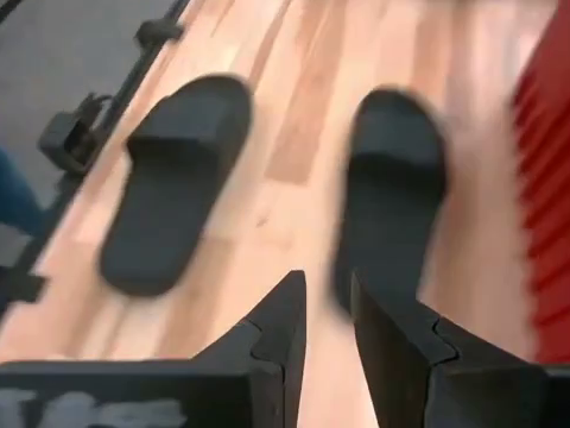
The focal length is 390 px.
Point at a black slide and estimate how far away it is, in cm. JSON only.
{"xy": [188, 137], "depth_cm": 35.0}
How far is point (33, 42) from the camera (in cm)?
185.7
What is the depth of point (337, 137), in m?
0.44
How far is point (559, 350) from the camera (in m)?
0.28
